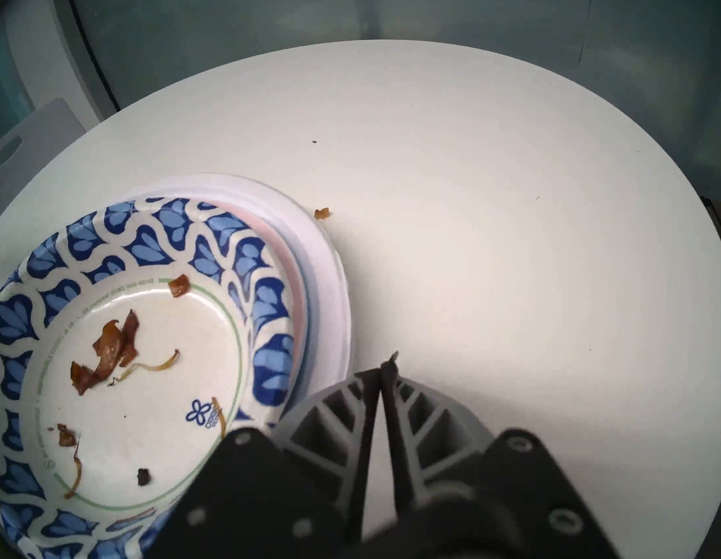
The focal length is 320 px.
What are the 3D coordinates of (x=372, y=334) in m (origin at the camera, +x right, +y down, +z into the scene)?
(0.006, 0.030, 0.175)

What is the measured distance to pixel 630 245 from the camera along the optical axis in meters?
0.186

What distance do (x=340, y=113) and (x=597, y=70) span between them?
56.2 centimetres

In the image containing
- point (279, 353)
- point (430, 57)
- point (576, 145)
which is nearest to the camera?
point (279, 353)

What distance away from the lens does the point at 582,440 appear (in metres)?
0.124

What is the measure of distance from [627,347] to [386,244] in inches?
6.10

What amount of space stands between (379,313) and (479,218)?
0.104m

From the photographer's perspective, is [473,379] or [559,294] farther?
[559,294]

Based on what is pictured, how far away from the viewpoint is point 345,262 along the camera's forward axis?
21.1 centimetres

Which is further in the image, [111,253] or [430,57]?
[430,57]

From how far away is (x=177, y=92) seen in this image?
1.751 ft

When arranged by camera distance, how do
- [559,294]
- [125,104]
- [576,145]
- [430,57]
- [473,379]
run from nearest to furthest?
[473,379]
[559,294]
[576,145]
[430,57]
[125,104]

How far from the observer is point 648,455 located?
112 millimetres

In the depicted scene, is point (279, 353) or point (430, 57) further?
point (430, 57)

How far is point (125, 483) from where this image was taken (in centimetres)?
13.8

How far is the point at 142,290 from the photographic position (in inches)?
7.81

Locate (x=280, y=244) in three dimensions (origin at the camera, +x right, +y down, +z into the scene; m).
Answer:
(-0.043, -0.019, 0.173)

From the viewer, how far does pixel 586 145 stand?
0.864ft

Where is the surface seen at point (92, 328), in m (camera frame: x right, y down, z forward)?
(-0.177, 0.031, 0.192)

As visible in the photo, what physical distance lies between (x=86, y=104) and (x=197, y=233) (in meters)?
1.232

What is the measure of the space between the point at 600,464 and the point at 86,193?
0.531 m

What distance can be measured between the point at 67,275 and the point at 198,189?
104mm

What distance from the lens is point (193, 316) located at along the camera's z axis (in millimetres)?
189
